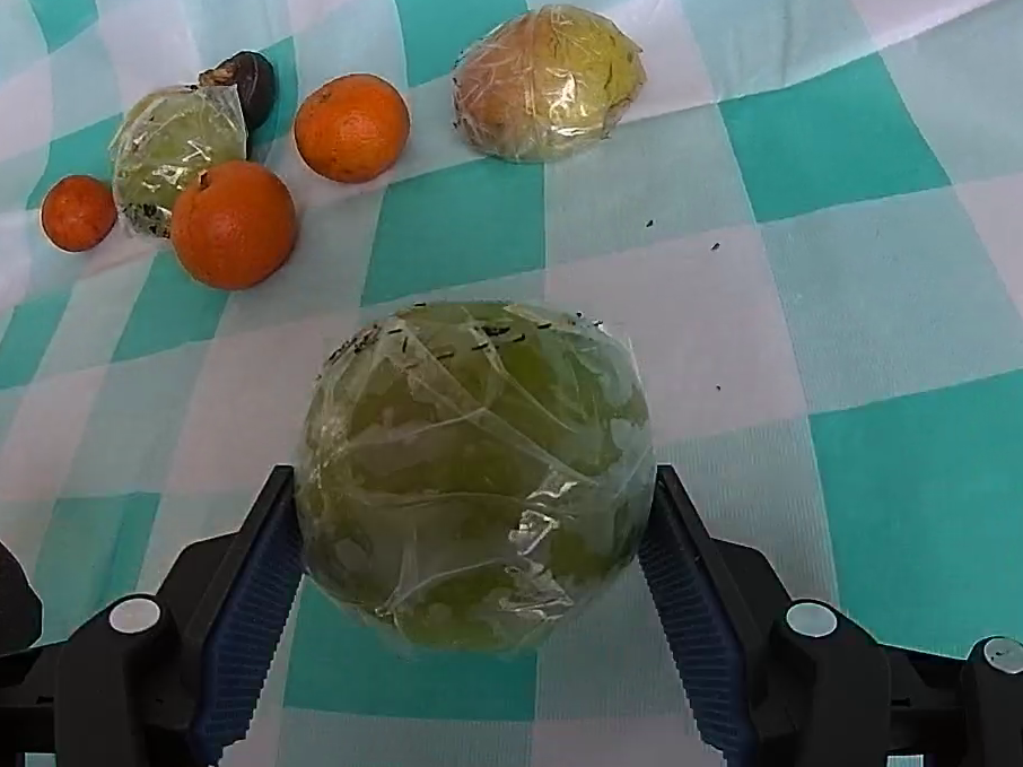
Prompt: I'm curious how wide the green fruit at (x=477, y=476) is. (Unit: metres)
Response: That'd be about 0.054 m.

Prompt: Order the big orange at (x=232, y=220) and the green fruit at (x=477, y=476) by distance to the camera: which is closest?
Response: The green fruit is nearer.

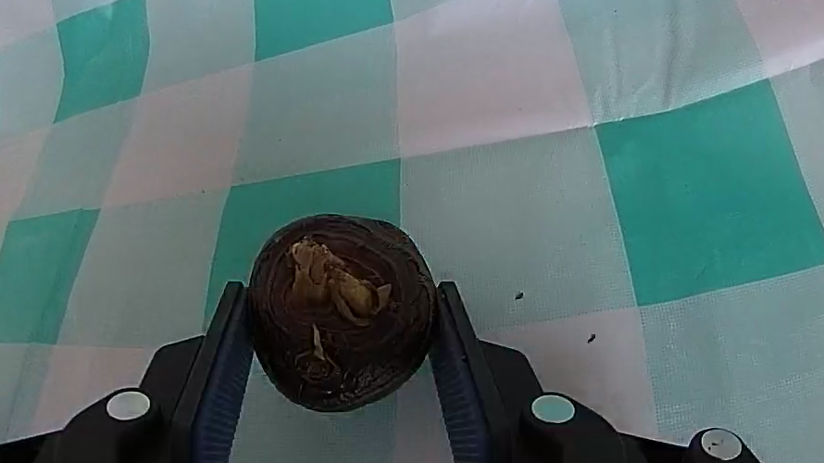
Prompt: I'm curious how wide the dark round fruit is. (Unit: metres)
Response: That'd be about 0.036 m.

